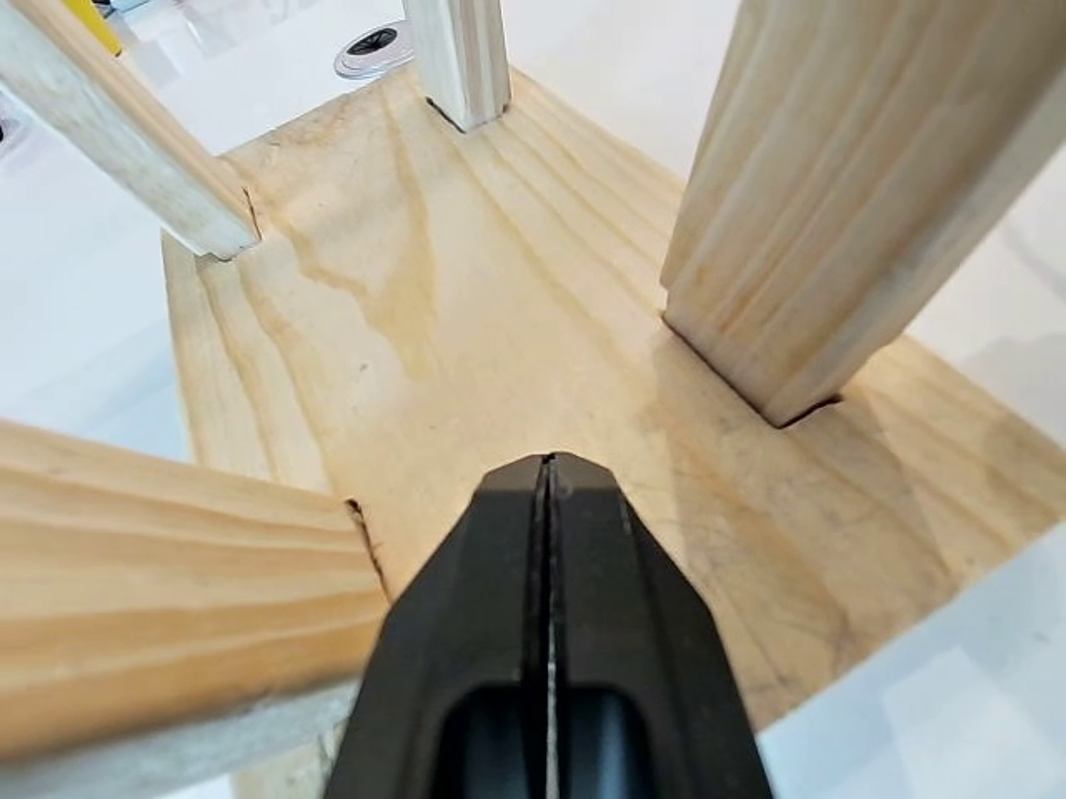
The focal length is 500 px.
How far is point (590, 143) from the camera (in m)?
0.179
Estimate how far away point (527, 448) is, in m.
0.116
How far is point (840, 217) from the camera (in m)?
0.080
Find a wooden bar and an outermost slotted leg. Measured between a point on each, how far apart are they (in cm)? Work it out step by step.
Wooden bar: at (875, 132), depth ≈ 7.2 cm
Outermost slotted leg: at (460, 54), depth ≈ 17.4 cm
Gap across the image ≈ 11.7 cm
Depth gap = 17.4 - 7.2 = 10.2 cm
Straight-line distance = √(gap across the image² + depth gap²) = √(11.7² + 10.2²) = 15.5 cm
